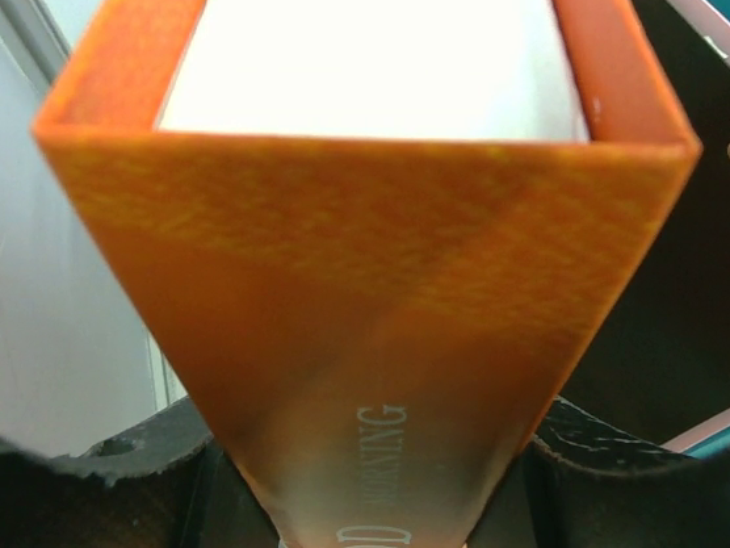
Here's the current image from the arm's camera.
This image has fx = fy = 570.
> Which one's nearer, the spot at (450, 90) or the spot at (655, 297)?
spot at (450, 90)
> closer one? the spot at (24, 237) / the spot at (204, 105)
spot at (204, 105)
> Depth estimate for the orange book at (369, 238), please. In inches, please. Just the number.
1.9
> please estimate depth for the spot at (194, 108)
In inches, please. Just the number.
2.4
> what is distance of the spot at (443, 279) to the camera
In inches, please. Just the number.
2.1
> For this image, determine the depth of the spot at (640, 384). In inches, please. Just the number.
10.7
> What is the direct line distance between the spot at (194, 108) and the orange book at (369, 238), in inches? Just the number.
1.1
